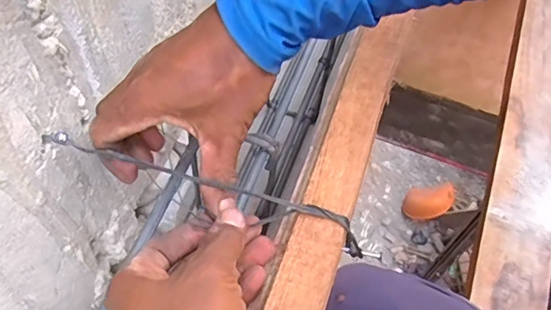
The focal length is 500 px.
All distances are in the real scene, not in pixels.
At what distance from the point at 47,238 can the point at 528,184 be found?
2.717ft

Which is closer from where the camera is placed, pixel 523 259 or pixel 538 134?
pixel 523 259

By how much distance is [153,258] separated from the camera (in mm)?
290

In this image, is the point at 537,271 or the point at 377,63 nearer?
the point at 377,63

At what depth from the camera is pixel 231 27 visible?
28.9cm

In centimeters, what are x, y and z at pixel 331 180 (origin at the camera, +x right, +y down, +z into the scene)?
(3.6, 1.6, 32.3)

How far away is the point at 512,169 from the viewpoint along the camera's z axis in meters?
0.931

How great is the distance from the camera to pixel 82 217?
16.34 inches

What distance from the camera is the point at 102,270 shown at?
0.480 meters

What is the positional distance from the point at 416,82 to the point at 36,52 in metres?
1.817

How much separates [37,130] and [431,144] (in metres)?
2.112

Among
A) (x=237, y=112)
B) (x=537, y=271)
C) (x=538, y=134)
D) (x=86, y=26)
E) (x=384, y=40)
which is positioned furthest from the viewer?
(x=538, y=134)

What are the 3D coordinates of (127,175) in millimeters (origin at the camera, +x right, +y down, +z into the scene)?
(-104, 14, 351)

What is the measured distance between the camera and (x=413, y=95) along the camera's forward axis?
206.4cm

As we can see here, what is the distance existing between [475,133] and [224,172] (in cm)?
203.2

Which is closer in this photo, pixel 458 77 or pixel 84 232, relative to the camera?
pixel 84 232

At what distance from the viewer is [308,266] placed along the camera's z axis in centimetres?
29.2

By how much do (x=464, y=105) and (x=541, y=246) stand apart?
1.201 meters

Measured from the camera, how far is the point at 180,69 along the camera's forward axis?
0.298m

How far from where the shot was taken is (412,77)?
1965 mm

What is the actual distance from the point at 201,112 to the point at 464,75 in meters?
1.730

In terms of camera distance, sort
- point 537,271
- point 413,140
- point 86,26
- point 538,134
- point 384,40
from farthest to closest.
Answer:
point 413,140
point 538,134
point 537,271
point 384,40
point 86,26

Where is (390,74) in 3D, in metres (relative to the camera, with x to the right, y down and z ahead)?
(0.086, -0.060, 0.374)
